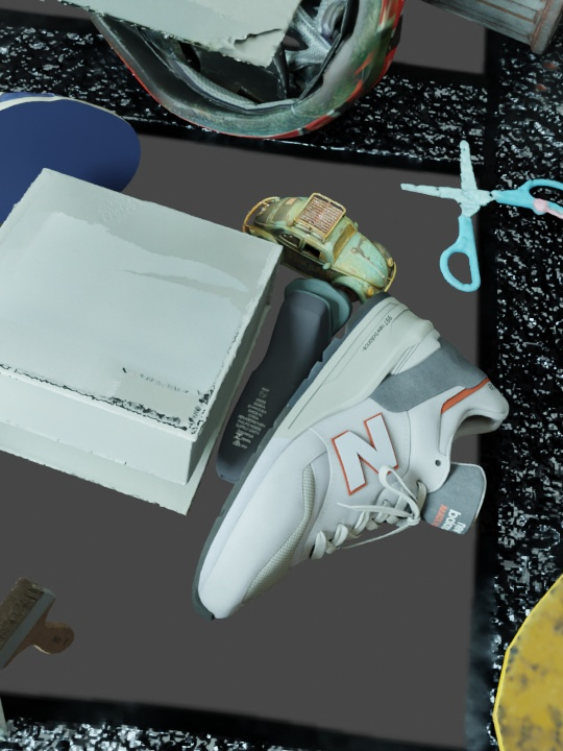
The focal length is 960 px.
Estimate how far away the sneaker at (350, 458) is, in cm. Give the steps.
Opposite edges: (420, 317), (212, 618)
Physical size parallel to the image plane: about 21.6 cm
Apparent size = sqrt((420 - 212)^2 + (618 - 317)^2) = 366 px
Distance = focal length * physical size / apparent size = 960 * 21.6 / 366 = 56.7 cm
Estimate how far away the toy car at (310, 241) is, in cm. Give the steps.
Opposite edges: (257, 203), (392, 284)
Physical size parallel to the image plane: about 10.7 cm
Apparent size = sqrt((392 - 257)^2 + (284 - 203)^2) = 157 px
Distance = focal length * physical size / apparent size = 960 * 10.7 / 157 = 65.4 cm
